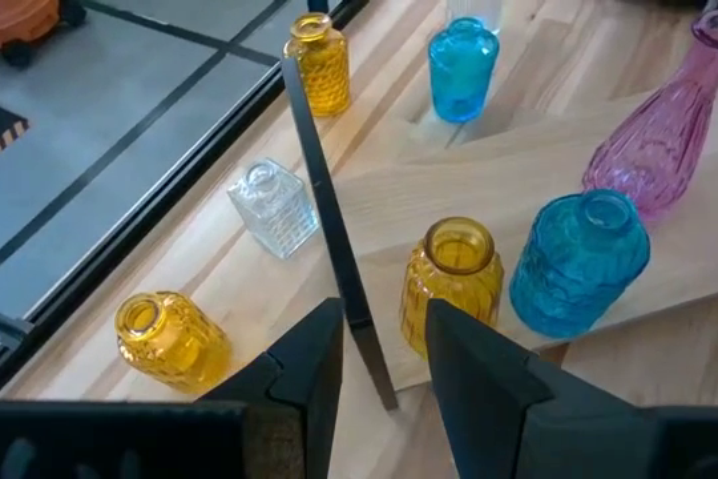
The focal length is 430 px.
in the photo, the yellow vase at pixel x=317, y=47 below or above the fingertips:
above
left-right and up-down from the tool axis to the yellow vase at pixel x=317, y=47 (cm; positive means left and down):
(4.7, -9.5)
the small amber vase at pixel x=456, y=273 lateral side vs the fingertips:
right
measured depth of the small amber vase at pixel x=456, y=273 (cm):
21.7
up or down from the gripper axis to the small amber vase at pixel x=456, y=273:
down
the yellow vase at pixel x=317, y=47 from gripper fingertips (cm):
40.8
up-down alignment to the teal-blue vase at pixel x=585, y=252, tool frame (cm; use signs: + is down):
2.8
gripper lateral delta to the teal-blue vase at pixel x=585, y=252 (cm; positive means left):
-11.6
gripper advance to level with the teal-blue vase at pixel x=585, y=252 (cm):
12.0
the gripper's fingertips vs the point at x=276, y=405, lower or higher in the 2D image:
higher
